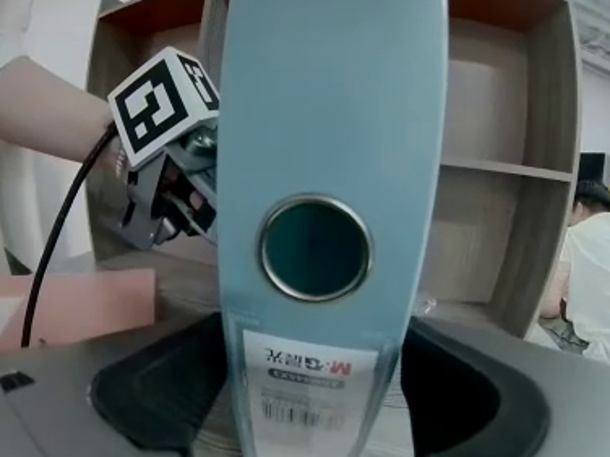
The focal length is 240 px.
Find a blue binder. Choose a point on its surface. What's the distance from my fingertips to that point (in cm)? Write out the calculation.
Where the fingertips would meet: pixel (294, 311), depth ≈ 10.7 cm
Blue binder: pixel (330, 109), depth ≈ 6.2 cm
Ahead = object depth − fingertip depth = 6.2 − 10.7 = -4.5 cm
Right of the fingertips ≈ 1.2 cm
Down from the fingertips ≈ -7.6 cm
Straight-line distance = √(ahead² + right² + down²) = √((-4.5)² + 1.2² + (-7.6)²) = 8.9 cm
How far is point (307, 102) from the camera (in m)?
0.063
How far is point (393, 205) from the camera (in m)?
0.062
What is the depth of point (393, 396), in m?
0.224
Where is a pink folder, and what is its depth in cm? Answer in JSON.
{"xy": [94, 303], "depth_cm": 26.5}
